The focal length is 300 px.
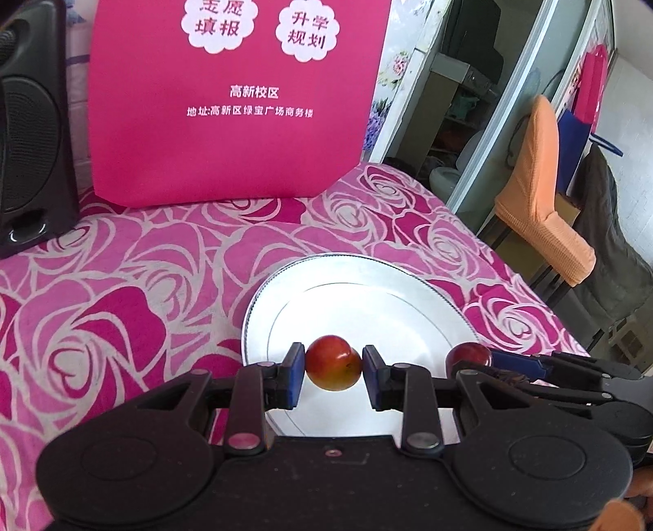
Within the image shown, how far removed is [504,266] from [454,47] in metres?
1.816

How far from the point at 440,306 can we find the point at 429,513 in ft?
0.815

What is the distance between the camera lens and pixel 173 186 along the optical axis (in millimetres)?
246

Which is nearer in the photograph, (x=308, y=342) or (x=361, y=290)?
(x=308, y=342)

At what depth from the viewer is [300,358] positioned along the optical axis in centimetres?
13.7

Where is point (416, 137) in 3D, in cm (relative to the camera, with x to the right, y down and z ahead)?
(57.1, -98.7, 188.8)

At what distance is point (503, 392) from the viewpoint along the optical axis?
80mm

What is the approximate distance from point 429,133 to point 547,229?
1.320m

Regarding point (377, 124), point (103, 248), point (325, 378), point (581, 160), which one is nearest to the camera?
point (325, 378)

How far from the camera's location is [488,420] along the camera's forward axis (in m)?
0.062

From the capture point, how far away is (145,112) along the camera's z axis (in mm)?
183

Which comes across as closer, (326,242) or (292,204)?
(326,242)

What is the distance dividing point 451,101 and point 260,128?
73.87 inches

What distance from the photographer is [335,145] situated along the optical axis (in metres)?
0.316

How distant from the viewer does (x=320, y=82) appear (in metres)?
0.260

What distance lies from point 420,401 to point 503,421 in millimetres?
24

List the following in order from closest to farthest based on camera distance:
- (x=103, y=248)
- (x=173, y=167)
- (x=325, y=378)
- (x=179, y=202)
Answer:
(x=325, y=378) < (x=103, y=248) < (x=173, y=167) < (x=179, y=202)

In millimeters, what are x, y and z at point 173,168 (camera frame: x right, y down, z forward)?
(-144, -100, 233)

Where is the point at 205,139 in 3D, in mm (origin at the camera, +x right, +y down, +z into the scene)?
(-115, -126, 235)

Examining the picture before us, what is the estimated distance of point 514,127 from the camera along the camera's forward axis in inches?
32.75

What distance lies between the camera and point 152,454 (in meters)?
0.048

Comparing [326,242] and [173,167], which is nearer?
[173,167]

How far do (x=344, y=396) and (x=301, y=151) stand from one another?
242mm
